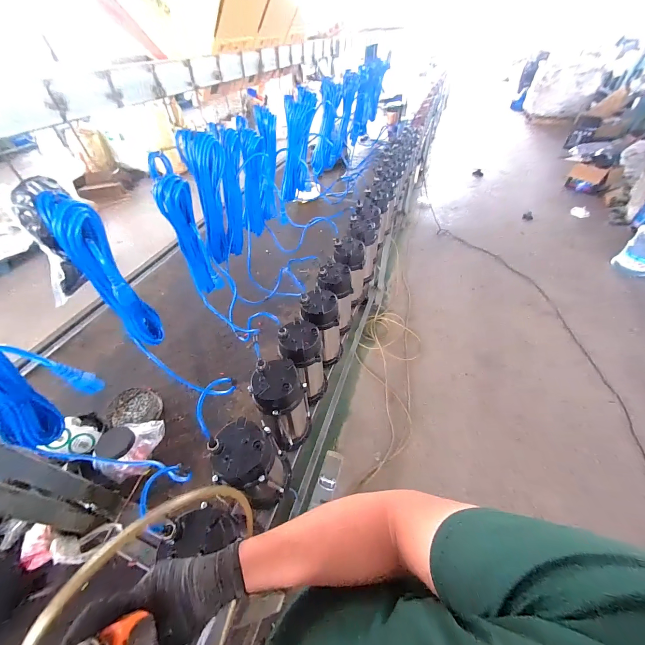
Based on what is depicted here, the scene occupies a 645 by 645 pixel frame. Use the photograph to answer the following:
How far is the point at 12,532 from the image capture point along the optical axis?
0.63m

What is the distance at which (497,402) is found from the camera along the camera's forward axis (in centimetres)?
177.9

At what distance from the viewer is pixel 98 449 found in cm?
69.6

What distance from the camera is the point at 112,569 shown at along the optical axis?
2.059ft

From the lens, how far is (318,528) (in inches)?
14.55

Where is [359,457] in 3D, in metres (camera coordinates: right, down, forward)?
(0.208, 0.749, 1.560)

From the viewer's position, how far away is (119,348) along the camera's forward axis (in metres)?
1.01

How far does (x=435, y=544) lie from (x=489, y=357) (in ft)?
6.42

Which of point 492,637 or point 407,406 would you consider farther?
point 407,406

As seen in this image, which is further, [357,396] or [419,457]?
[357,396]

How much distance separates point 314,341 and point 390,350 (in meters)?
1.39

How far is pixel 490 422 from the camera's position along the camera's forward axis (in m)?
1.78

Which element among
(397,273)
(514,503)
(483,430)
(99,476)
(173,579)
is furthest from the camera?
(397,273)

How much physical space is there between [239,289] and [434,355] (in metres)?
1.59

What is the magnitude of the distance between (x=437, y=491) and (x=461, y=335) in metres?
1.11

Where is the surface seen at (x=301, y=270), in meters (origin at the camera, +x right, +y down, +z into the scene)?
(-0.096, -0.242, 1.309)

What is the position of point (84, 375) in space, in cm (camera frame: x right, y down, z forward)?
(-33.8, 7.5, 39.8)

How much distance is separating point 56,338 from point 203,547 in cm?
103.9

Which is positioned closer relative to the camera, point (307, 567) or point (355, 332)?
point (307, 567)

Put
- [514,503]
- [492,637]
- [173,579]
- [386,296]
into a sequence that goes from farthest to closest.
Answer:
[386,296] → [514,503] → [173,579] → [492,637]

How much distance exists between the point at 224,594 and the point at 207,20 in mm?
1179

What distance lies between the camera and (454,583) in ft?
0.79

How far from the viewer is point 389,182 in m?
1.49
